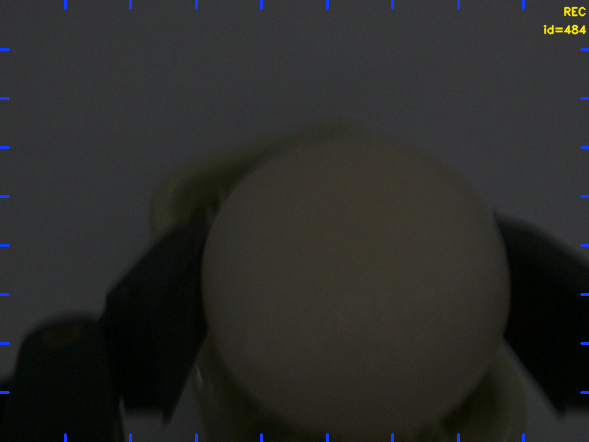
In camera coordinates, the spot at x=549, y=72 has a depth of 21 cm.
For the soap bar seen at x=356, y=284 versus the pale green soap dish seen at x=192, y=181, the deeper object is the pale green soap dish.
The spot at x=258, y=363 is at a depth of 6 cm.
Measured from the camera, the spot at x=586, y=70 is 21 cm away.
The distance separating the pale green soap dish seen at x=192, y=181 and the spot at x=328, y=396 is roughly 10 cm.
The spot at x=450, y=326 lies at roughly 6 cm from the camera.
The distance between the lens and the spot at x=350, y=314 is 6 cm.
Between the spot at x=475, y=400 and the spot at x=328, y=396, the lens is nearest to the spot at x=328, y=396.
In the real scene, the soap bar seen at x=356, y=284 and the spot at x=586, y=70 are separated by 23 cm, point to point.
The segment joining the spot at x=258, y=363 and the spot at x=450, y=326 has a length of 3 cm.
